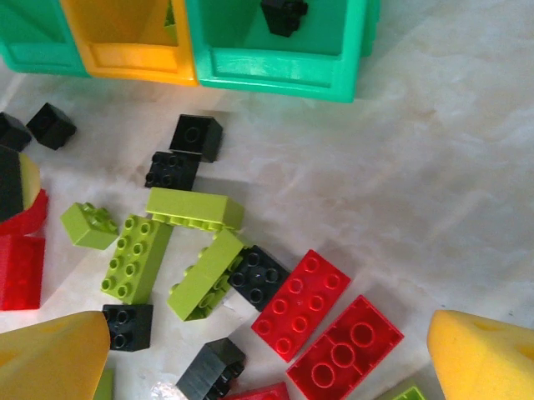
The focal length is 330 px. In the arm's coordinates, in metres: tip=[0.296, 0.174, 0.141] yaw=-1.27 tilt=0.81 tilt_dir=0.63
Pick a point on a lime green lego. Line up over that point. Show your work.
Lime green lego: pixel (89, 227)
Spot straight below the gripper: (329, 316)
Error right in the image ≈ -0.179 m
Error up in the image ≈ 0.066 m
Image right, in the arm's axes = (cos(yaw), sin(yaw)) = (cos(-1.27), sin(-1.27)) = (0.296, -0.955)
Image up, in the arm's axes = (-sin(yaw), cos(yaw)) = (0.955, 0.296)
Move = error right * image right + error up * image up = -0.179 * (0.296, -0.955) + 0.066 * (0.955, 0.296) = (0.010, 0.190) m
New position = tip + move = (0.296, 0.174) + (0.010, 0.190) = (0.306, 0.364) m
Length of the move = sqrt(0.010^2 + 0.190^2) = 0.190 m
Lined up already (within 0.02 m)? 0.190 >= 0.02, so no
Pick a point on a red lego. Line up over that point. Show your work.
Red lego: pixel (314, 287)
Spot straight below the gripper: (329, 316)
Error right in the image ≈ -0.008 m
Error up in the image ≈ 0.017 m
Image right, in the arm's axes = (cos(yaw), sin(yaw)) = (cos(-1.27), sin(-1.27)) = (0.296, -0.955)
Image up, in the arm's axes = (-sin(yaw), cos(yaw)) = (0.955, 0.296)
Move = error right * image right + error up * image up = -0.008 * (0.296, -0.955) + 0.017 * (0.955, 0.296) = (0.014, 0.013) m
New position = tip + move = (0.296, 0.174) + (0.014, 0.013) = (0.310, 0.187) m
Length of the move = sqrt(0.014^2 + 0.013^2) = 0.019 m
Lined up already (within 0.02 m)? 0.019 < 0.02, so yes
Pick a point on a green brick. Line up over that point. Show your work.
Green brick: pixel (142, 245)
Spot straight below the gripper: (329, 316)
Error right in the image ≈ -0.134 m
Error up in the image ≈ 0.051 m
Image right, in the arm's axes = (cos(yaw), sin(yaw)) = (cos(-1.27), sin(-1.27)) = (0.296, -0.955)
Image up, in the arm's axes = (-sin(yaw), cos(yaw)) = (0.955, 0.296)
Move = error right * image right + error up * image up = -0.134 * (0.296, -0.955) + 0.051 * (0.955, 0.296) = (0.009, 0.143) m
New position = tip + move = (0.296, 0.174) + (0.009, 0.143) = (0.305, 0.317) m
Length of the move = sqrt(0.009^2 + 0.143^2) = 0.143 m
Lined up already (within 0.02 m)? 0.143 >= 0.02, so no
